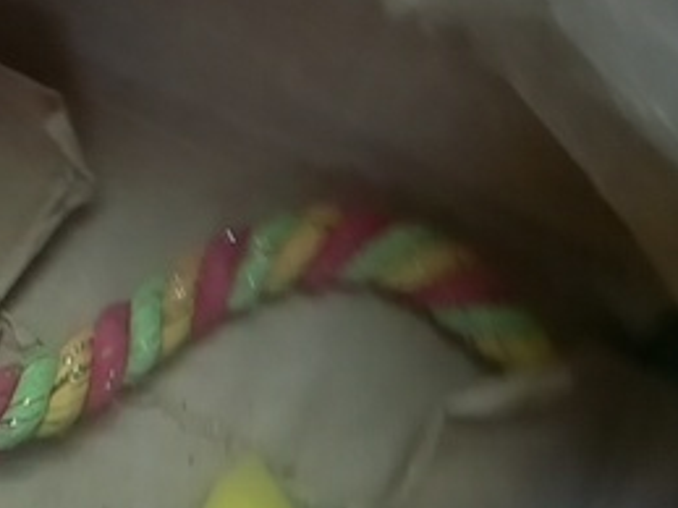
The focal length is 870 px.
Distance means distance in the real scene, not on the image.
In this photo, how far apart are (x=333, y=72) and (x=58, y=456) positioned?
4.45 inches

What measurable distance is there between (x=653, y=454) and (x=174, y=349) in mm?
125

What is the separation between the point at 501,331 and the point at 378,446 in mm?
42

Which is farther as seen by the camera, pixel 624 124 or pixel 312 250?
pixel 312 250

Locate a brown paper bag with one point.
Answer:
(469,27)

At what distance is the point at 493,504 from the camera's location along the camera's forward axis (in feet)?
0.732

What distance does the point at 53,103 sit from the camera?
7.45 inches

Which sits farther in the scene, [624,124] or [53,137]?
[53,137]

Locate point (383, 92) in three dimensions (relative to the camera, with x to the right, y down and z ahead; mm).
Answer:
(10, -37, 210)

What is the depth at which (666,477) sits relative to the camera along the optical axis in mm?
230

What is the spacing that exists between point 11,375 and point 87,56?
3.31 inches

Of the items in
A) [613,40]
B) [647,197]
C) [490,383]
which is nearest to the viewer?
[613,40]

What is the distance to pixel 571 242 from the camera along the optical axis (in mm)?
227

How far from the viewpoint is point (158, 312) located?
0.650 feet

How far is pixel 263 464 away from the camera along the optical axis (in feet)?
0.685

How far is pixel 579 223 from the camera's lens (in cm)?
22.3

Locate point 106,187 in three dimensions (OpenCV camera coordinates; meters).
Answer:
(-0.058, -0.017, 0.215)

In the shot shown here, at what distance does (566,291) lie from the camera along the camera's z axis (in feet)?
0.760
